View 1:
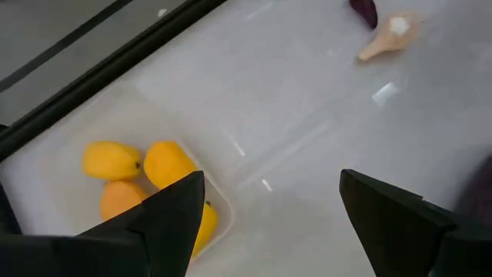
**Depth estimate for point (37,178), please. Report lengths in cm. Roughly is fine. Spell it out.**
Thirty-one centimetres.

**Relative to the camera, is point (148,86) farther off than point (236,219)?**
Yes.

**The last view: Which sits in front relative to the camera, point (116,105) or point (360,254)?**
Point (360,254).

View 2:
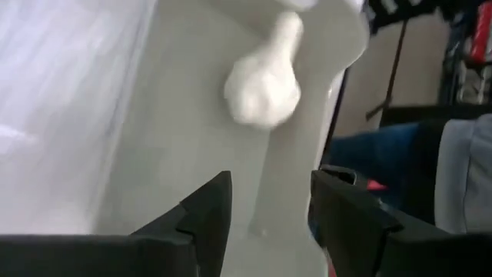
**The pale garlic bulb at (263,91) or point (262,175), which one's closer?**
The pale garlic bulb at (263,91).

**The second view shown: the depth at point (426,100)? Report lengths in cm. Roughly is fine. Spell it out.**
Two hundred forty-seven centimetres.

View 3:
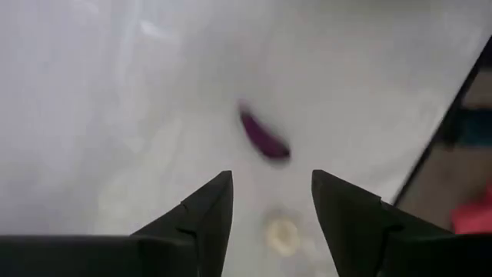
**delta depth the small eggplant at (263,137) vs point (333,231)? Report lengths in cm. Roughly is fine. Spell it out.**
Thirteen centimetres.

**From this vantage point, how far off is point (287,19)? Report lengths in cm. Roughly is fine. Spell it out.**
Nineteen centimetres.

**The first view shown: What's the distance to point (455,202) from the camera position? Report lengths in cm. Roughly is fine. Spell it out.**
Twenty-five centimetres.

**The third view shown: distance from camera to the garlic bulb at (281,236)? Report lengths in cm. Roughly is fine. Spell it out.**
Twenty-six centimetres.

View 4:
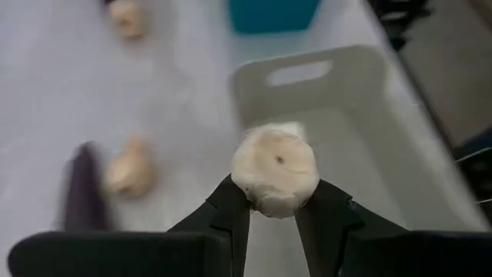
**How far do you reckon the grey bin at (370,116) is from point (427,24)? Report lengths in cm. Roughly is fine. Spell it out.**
Two hundred three centimetres.

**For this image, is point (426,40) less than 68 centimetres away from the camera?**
No.

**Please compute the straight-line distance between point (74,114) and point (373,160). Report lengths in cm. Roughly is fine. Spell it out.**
Thirty-one centimetres.

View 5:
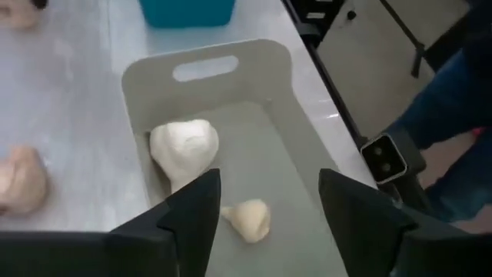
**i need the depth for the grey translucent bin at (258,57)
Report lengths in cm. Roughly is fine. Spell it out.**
Twenty-two centimetres.

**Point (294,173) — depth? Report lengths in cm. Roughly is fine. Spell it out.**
Twenty-five centimetres.

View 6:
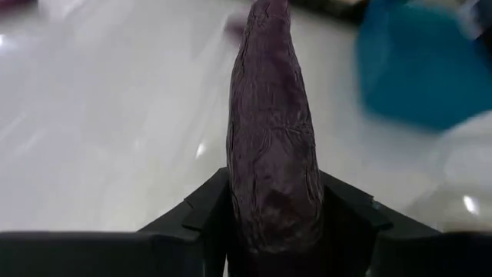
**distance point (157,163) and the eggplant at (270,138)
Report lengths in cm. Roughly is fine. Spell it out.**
Sixteen centimetres.

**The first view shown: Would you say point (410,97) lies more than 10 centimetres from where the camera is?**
Yes.

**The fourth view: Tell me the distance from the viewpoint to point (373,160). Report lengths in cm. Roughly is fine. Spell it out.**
Twenty-five centimetres.

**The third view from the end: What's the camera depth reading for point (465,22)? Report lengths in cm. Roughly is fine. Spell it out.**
One hundred seventy-five centimetres.

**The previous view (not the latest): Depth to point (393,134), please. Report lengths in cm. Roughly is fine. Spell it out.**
Twenty-four centimetres.

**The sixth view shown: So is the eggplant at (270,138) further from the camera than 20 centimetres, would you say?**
No.

